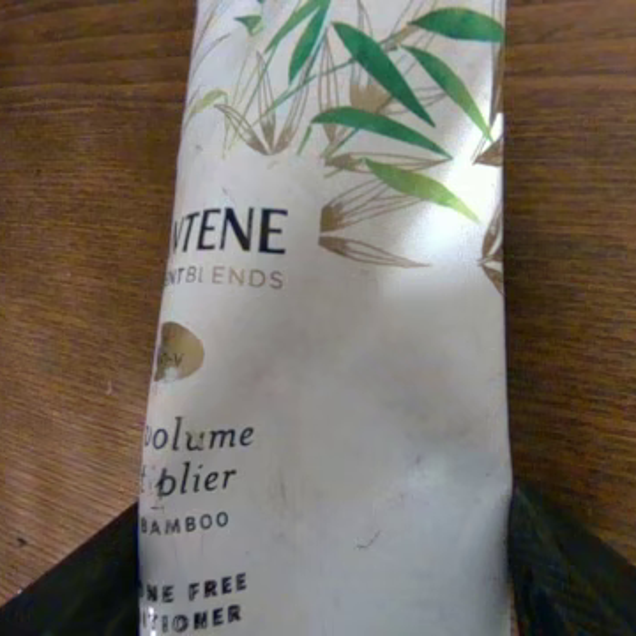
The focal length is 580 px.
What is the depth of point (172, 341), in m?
0.079
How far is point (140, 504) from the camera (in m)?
0.078
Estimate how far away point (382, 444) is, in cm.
8.0
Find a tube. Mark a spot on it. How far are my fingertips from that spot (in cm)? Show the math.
Where the fingertips would meet: pixel (341, 522), depth ≈ 9.5 cm
Tube: pixel (329, 318), depth ≈ 7.9 cm
Forward = object depth − fingertip depth = 7.9 − 9.5 = -1.6 cm
Right of the fingertips ≈ -0.1 cm
Down from the fingertips ≈ -3.4 cm
Straight-line distance = √(forward² + right² + down²) = √((-1.6)² + (-0.1)² + (-3.4)²) = 3.8 cm
